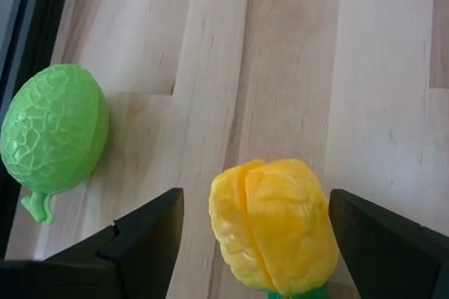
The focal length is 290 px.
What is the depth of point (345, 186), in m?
0.141
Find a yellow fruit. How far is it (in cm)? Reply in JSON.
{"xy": [268, 201], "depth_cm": 11.0}
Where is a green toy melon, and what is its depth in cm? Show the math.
Pixel: (53, 132)
Endpoints: (16, 179), (95, 80)
Apparent span = sqrt((95 - 16)^2 + (179 - 80)^2) = 127 px
Actual span ≈ 6.2 cm
Distance from the camera = focal length * actual span / apparent span = 290 * 6.2 / 127 = 14.2 cm
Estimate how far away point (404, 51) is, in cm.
14.5
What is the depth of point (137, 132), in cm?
17.4
